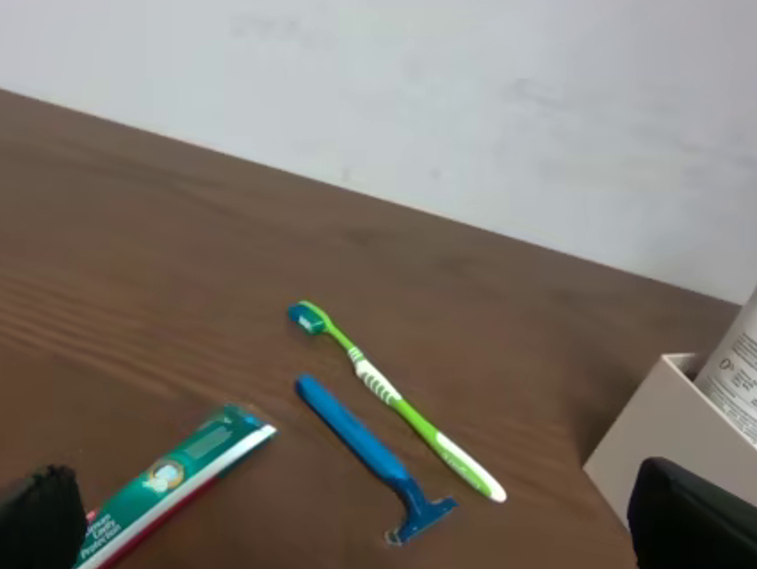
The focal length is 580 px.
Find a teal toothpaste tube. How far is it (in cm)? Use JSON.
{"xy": [234, 434], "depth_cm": 29.5}
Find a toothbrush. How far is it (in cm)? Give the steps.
Pixel: (305, 313)
Opposite edges: (296, 304), (504, 499)
Apparent span = √((504 - 296)² + (499 - 304)²) = 285 px
Real span ≈ 18.2 cm
Depth = focal length × real span / apparent span = 580 × 18.2 / 285 = 37.0 cm
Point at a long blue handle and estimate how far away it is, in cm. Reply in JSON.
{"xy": [380, 461], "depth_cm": 29.9}
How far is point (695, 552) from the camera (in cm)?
7.8
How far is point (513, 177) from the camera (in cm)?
58.3
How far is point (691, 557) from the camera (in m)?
0.08
